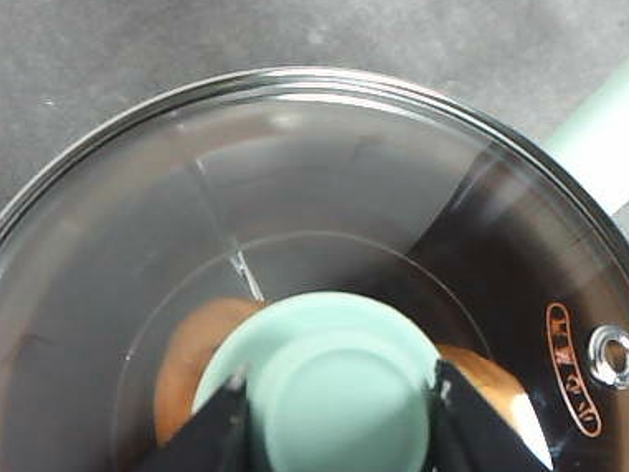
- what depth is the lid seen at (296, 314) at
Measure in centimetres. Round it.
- Estimated at 13 centimeters.
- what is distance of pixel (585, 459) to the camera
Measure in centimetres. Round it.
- The depth is 17 centimeters.
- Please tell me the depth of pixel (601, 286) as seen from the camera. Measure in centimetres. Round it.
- Approximately 17 centimeters.
